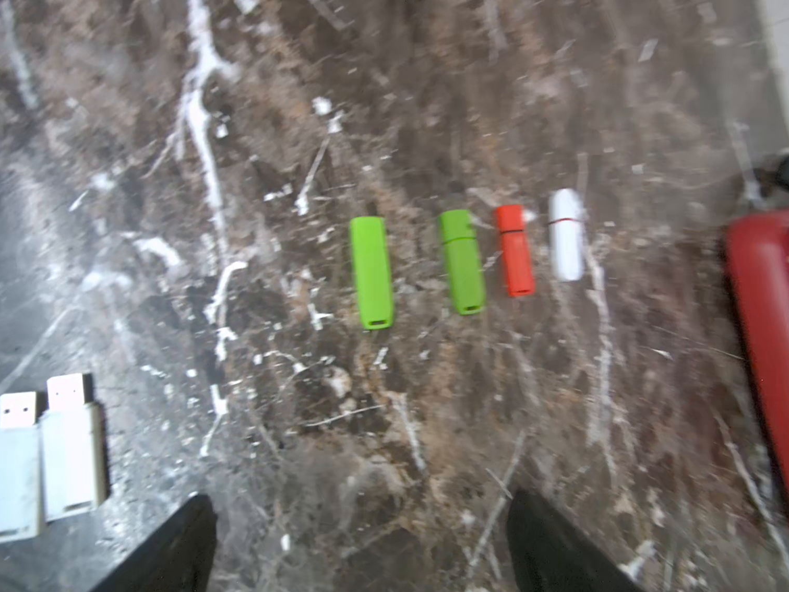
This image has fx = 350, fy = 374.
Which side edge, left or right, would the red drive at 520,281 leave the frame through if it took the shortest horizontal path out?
Right

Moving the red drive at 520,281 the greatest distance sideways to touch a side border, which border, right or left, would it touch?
Left

